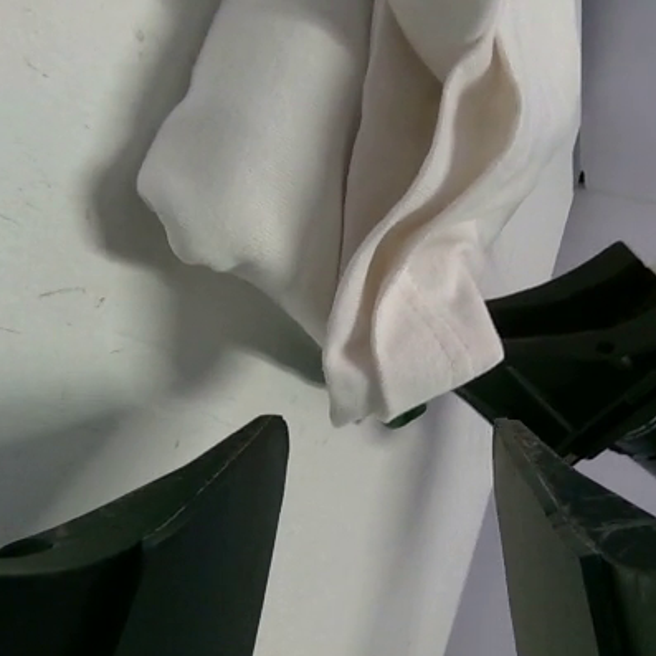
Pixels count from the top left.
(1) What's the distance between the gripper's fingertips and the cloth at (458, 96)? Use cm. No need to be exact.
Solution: 8cm.
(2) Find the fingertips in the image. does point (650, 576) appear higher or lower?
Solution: Lower.
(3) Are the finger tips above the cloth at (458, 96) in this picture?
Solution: No.
